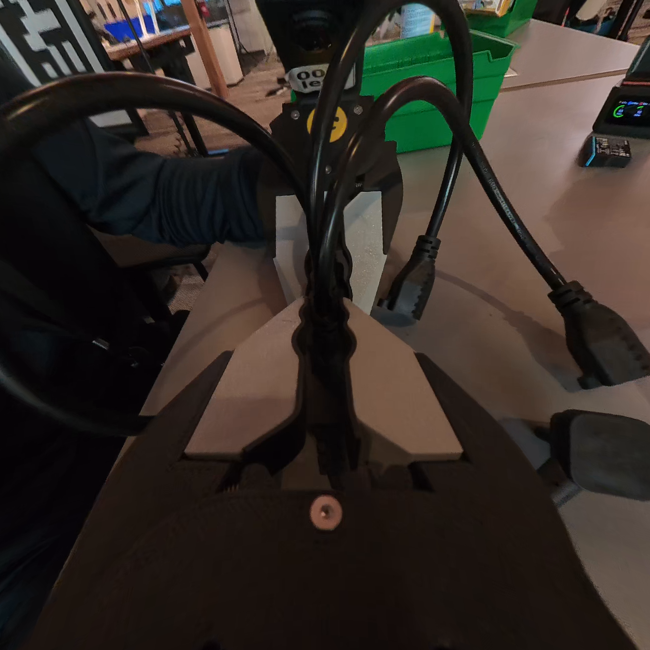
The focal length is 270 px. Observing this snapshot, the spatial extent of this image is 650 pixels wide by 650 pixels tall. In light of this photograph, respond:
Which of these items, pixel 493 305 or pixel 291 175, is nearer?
pixel 291 175

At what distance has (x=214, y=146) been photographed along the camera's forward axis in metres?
2.87

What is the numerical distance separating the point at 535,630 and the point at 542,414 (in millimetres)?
165

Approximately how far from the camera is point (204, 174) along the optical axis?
11.82 inches

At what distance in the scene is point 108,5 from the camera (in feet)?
7.89

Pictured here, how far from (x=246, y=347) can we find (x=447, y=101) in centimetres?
14.1

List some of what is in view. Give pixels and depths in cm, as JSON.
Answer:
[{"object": "dark sleeve", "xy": [176, 204], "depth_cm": 31.9}, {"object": "green bin", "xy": [421, 121], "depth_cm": 38.6}, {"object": "black block", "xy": [608, 453], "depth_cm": 11.9}]

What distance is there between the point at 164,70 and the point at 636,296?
3115mm

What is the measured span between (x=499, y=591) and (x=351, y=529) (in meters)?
0.02

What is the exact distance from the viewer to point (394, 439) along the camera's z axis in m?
0.07

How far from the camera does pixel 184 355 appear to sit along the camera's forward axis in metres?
0.24

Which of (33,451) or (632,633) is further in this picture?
(33,451)

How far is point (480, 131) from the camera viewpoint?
1.312 ft

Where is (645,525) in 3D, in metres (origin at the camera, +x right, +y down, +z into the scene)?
(0.152, 0.095, 0.129)

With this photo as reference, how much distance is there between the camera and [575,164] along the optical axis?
334 mm

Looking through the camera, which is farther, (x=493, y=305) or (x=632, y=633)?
(x=493, y=305)

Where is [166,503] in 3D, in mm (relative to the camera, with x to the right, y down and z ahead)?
(-32, 36, 54)

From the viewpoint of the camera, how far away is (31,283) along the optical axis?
254mm
